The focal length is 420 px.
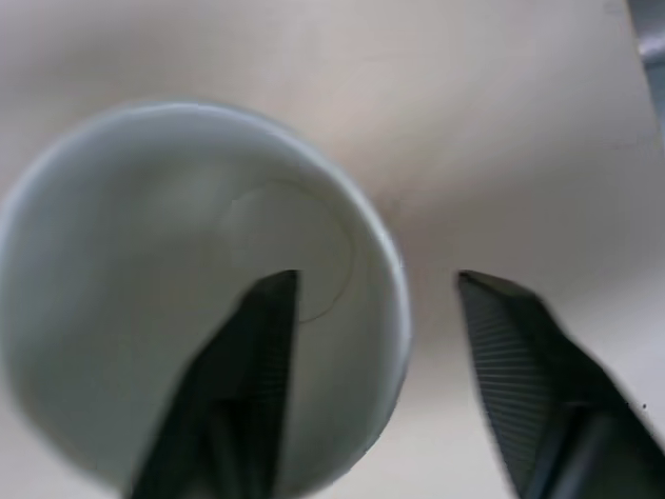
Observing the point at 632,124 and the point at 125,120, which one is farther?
the point at 632,124

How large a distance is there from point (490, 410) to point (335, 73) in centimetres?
12.1

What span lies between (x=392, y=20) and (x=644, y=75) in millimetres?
91

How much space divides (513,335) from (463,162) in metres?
0.092

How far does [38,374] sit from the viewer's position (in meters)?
0.080

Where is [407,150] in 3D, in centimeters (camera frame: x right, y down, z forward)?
(2.7, -3.6, 15.1)

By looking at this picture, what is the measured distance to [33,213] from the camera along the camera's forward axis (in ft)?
0.245

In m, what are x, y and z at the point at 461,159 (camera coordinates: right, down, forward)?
(0.047, -0.033, 0.151)

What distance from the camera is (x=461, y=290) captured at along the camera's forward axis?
93 millimetres

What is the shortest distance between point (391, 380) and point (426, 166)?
0.093 meters

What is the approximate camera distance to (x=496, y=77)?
0.146 metres

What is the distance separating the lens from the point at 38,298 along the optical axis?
0.079 meters

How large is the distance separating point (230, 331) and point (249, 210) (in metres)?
0.080

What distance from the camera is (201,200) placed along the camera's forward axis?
0.130m

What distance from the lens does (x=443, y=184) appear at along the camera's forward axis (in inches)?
5.97

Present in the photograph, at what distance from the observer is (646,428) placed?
0.202 ft

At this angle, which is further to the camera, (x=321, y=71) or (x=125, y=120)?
(x=321, y=71)

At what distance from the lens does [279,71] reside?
14.9 cm

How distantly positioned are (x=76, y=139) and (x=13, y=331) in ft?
0.126

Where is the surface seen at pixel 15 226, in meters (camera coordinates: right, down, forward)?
(-0.057, -0.004, 0.073)
